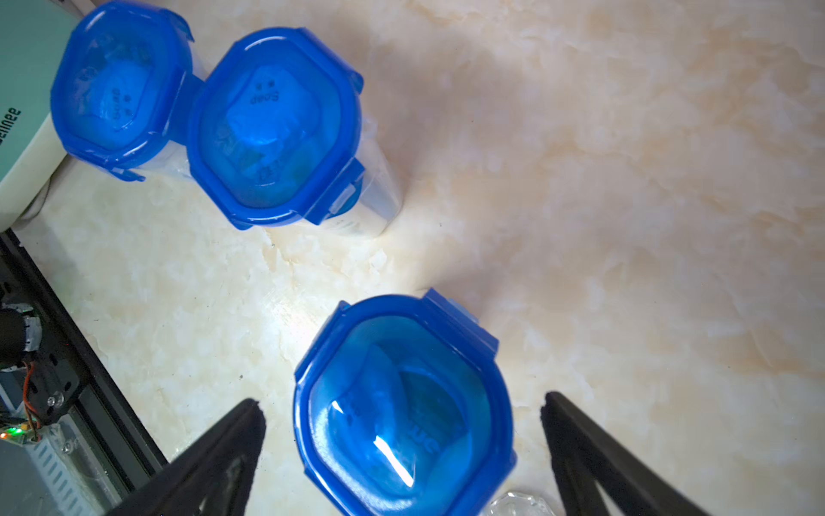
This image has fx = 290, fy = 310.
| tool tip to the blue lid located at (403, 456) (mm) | 28 |
